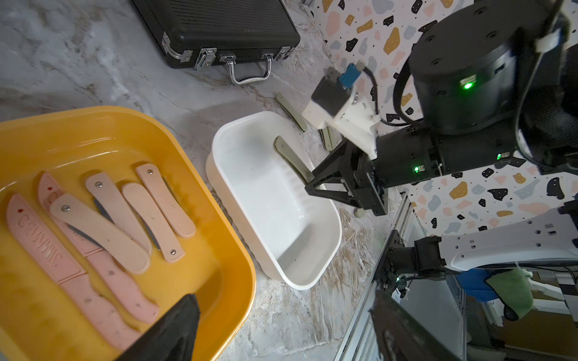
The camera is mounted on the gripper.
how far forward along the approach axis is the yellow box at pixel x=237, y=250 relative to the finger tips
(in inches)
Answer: Close to 4.7 in.
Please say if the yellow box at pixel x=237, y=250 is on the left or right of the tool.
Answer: left
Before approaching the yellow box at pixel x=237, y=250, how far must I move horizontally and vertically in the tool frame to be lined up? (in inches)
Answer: It's 2.2 in left and 3.2 in down in the gripper's frame.
